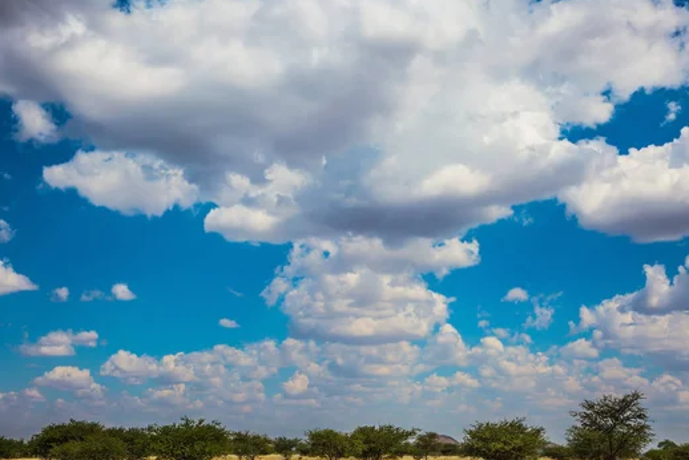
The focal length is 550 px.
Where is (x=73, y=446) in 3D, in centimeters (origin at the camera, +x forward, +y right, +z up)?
(5619, -2747, -2200)

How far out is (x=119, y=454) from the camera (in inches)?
2101

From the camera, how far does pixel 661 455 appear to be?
67569 mm

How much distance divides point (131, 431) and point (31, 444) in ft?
42.5

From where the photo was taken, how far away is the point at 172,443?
48.7 meters

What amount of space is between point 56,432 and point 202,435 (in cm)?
3119

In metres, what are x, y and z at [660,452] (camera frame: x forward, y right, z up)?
(72.08, 41.61, -29.40)

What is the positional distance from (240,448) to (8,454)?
3088 cm

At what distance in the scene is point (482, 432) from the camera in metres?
50.7

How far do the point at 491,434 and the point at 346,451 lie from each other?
2060 cm

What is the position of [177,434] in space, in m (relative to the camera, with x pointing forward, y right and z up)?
(49.69, -15.00, -18.41)

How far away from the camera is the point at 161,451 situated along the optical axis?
1880 inches

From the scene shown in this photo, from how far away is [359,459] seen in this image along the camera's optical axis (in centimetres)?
7215

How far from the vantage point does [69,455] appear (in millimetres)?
54716

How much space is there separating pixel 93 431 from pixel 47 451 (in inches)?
218

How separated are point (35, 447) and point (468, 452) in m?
54.2

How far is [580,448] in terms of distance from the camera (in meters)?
52.7

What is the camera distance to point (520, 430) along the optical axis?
5140 cm
